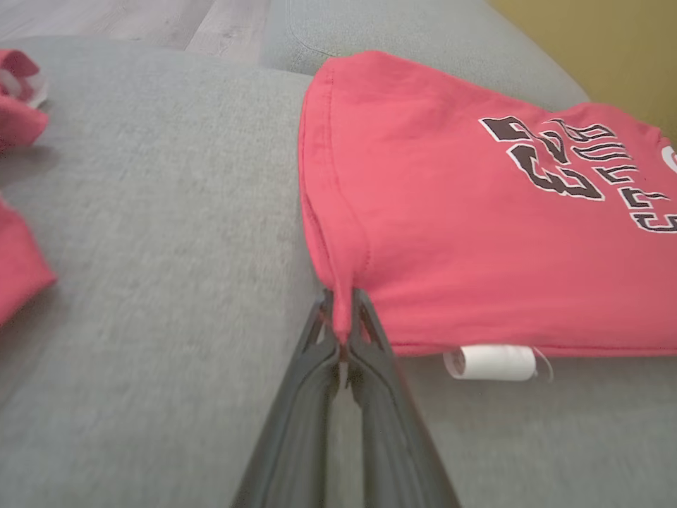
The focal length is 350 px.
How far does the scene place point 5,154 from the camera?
15.6 cm

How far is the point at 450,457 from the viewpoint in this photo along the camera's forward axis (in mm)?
110

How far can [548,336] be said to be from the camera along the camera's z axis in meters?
0.12

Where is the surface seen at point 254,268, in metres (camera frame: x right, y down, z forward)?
(-0.034, 0.006, 0.141)

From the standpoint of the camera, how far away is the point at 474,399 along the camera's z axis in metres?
0.12

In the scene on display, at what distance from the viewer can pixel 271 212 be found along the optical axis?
0.16m

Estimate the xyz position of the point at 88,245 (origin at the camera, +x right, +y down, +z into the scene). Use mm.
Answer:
(-97, -3, 132)

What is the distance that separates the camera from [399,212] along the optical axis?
167mm

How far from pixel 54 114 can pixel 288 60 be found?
1.129 feet

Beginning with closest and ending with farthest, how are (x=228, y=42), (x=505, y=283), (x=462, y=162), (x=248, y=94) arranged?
(x=505, y=283)
(x=462, y=162)
(x=248, y=94)
(x=228, y=42)

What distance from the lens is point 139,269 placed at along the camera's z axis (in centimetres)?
13.0

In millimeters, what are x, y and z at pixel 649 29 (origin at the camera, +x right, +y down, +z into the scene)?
(517, -375, 552)

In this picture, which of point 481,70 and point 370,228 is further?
point 481,70

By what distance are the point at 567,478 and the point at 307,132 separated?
0.663 ft

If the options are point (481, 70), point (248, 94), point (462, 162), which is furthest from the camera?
point (481, 70)

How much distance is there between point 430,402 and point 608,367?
9.1 centimetres

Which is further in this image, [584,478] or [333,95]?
[333,95]

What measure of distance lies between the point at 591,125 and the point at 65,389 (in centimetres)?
39.9

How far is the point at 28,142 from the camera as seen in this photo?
15.1 cm

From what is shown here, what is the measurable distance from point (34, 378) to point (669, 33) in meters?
0.84

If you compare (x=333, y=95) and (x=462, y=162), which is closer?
(x=462, y=162)

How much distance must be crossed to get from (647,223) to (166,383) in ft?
0.91

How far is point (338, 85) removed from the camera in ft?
0.84
